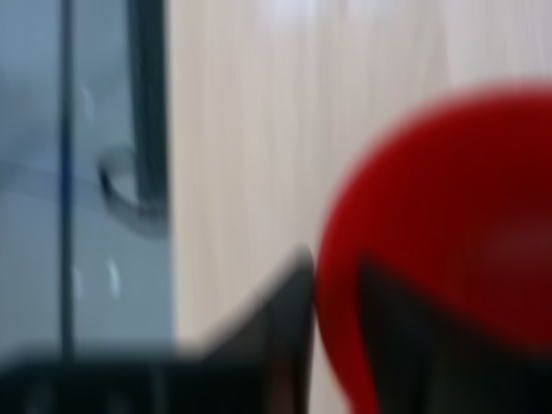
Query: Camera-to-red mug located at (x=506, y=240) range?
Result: 0.130 m.
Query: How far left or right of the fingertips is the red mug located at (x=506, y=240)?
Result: 0.062 m right.
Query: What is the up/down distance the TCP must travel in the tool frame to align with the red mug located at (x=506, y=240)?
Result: 0.001 m up.
